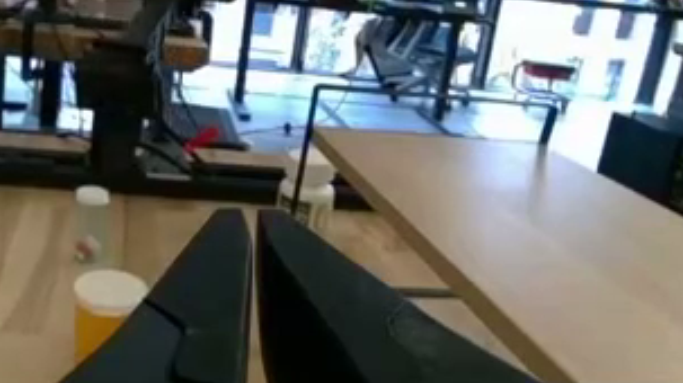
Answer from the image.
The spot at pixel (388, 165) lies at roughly 49.6 centimetres from the camera.
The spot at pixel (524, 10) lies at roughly 477.1 centimetres from the camera.
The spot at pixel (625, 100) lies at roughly 501.3 centimetres from the camera.
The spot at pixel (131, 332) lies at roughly 6.7 centimetres from the camera.
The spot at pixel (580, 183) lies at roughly 53.3 centimetres from the camera.
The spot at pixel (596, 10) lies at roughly 484.6 centimetres from the camera.
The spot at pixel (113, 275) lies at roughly 44.6 centimetres from the camera.
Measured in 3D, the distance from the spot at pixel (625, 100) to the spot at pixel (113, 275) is 498.8 centimetres.
